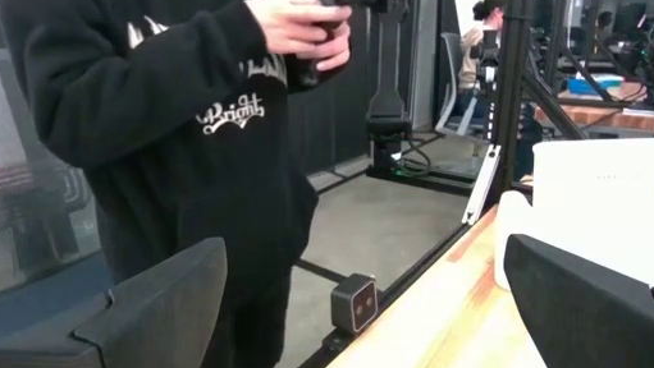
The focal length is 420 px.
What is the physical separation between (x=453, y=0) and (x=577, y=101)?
1642mm

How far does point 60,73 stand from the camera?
420 mm

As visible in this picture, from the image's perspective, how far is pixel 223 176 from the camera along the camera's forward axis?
53.9cm

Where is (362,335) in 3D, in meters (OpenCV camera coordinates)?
(0.038, 0.159, 0.434)

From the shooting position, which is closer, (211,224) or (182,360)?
(182,360)

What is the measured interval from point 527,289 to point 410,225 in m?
2.361

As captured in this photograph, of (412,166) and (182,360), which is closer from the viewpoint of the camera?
(182,360)

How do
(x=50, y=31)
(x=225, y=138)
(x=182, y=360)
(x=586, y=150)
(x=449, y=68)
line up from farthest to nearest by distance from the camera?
(x=449, y=68) → (x=225, y=138) → (x=50, y=31) → (x=586, y=150) → (x=182, y=360)

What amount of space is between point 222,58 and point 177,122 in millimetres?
84

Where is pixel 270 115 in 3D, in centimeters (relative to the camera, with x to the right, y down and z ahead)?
(-7.6, -9.3, 57.2)

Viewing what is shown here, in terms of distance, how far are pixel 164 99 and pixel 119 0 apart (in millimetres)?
124

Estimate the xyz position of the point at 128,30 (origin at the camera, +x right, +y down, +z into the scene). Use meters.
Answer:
(-0.215, -0.167, 0.459)

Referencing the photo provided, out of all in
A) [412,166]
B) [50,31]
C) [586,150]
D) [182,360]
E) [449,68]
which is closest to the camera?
[182,360]

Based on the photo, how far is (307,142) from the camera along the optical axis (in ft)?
9.875

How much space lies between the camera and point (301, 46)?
47.0cm

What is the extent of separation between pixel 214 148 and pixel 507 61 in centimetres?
47.3

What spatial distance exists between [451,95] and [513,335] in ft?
8.396

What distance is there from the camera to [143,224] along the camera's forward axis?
0.512 metres

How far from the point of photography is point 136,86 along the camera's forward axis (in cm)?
42.5

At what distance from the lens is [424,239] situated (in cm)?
223.5

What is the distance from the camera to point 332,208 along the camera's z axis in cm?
270.6

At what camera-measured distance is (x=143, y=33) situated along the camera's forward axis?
0.467m
